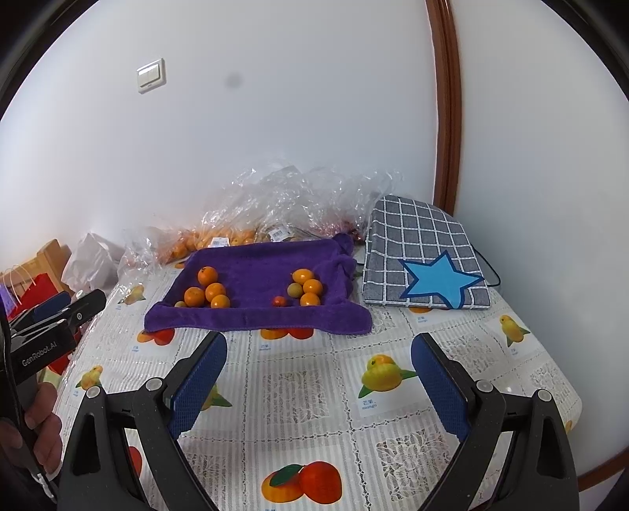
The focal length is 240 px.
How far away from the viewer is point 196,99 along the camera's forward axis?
456 millimetres

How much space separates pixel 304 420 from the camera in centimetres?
23.8

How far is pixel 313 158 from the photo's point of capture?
0.59 m

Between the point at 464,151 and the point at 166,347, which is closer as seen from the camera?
the point at 166,347

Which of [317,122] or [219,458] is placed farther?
[317,122]

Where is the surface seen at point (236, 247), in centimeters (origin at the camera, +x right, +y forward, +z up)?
(-18.4, 52.7, 4.3)

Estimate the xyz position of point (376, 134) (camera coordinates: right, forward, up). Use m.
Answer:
(0.157, 0.569, 0.353)

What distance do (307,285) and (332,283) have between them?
0.04 metres

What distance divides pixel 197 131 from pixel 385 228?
53.3 cm

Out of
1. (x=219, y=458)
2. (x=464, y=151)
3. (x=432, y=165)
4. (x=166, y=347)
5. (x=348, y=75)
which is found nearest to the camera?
(x=219, y=458)

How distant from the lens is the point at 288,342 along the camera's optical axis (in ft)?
1.13

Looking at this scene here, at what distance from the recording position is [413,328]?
1.120 feet

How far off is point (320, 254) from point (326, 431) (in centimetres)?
35.1

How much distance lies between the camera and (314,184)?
1.589ft

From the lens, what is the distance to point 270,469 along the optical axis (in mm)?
188

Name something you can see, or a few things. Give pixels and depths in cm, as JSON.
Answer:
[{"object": "blue star", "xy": [442, 280], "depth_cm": 39.4}, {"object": "small red fruit", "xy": [280, 301], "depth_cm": 39.0}, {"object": "purple towel", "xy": [259, 271], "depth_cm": 49.5}]

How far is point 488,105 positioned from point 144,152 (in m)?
0.92

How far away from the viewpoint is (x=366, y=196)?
49.6 cm
